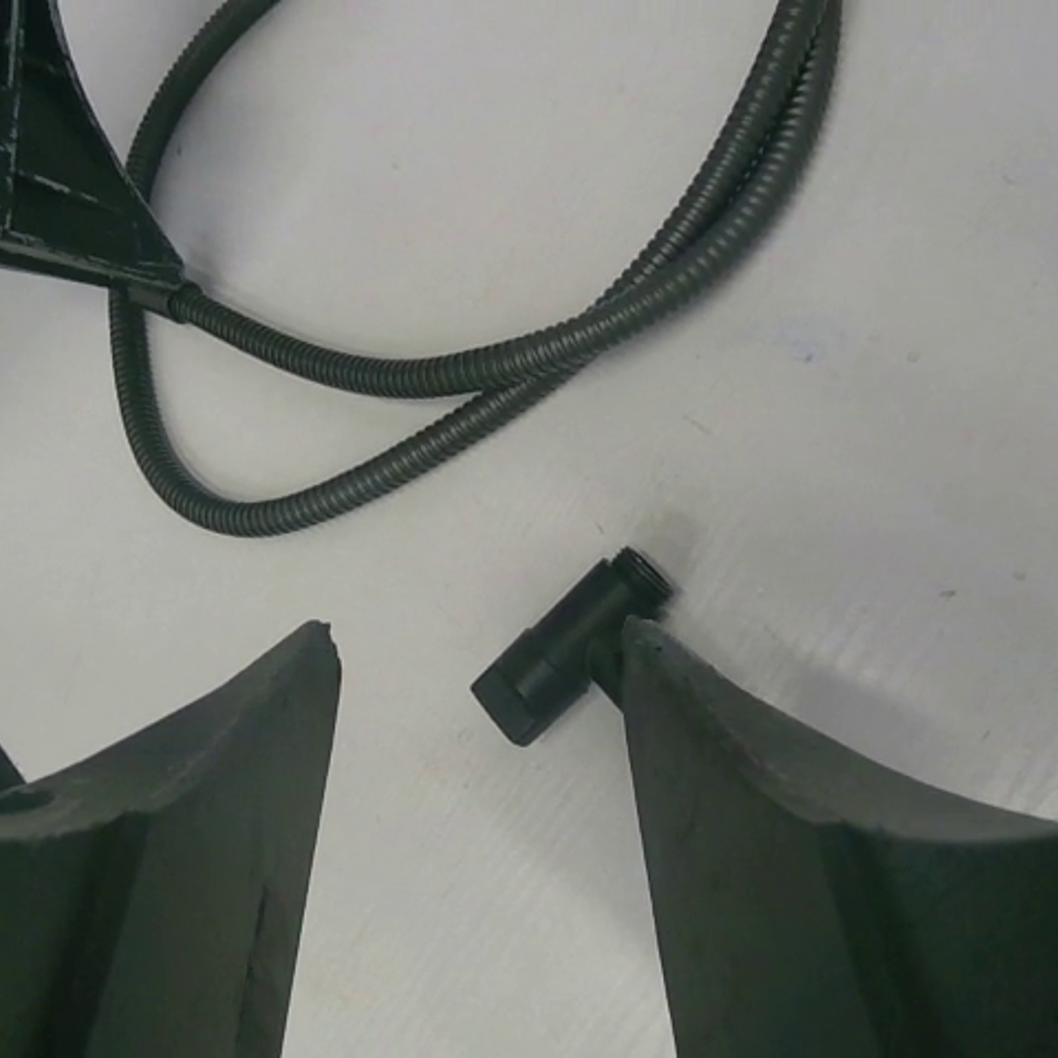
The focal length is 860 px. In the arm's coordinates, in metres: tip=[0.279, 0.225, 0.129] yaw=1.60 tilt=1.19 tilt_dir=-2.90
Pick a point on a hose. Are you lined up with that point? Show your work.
Hose: pixel (752, 170)
Spot straight below the gripper: (669, 693)
Error right in the picture ≈ 0.039 m
Error up in the picture ≈ 0.156 m
Picture right, in the arm's axes = (cos(yaw), sin(yaw)) = (cos(1.60), sin(1.60)) = (-0.029, 1.000)
Picture up, in the arm's axes = (-sin(yaw), cos(yaw)) = (-1.000, -0.029)
Move = error right × picture right + error up × picture up = 0.039 × (-0.029, 1.000) + 0.156 × (-1.000, -0.029) = (-0.157, 0.034) m
Goal = tip + move = (0.279, 0.225) + (-0.157, 0.034) = (0.122, 0.259) m
Length of the move = √((-0.157)² + 0.034²) = 0.161 m
Lined up (within 0.02 m)? 0.161 ≥ 0.02, so no
